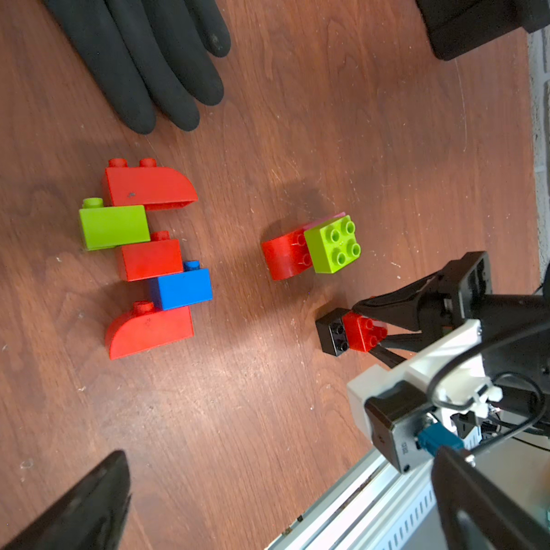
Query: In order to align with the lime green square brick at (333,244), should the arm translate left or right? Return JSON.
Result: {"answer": "right"}
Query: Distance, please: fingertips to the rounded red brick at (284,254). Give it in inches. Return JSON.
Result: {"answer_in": 7}
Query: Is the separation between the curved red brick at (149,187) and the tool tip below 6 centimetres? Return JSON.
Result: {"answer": false}
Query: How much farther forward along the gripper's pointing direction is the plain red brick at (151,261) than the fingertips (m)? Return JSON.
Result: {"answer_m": 0.10}
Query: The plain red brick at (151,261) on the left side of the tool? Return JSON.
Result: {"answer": true}
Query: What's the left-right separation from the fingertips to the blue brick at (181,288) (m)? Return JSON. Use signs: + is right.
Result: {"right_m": -0.06}
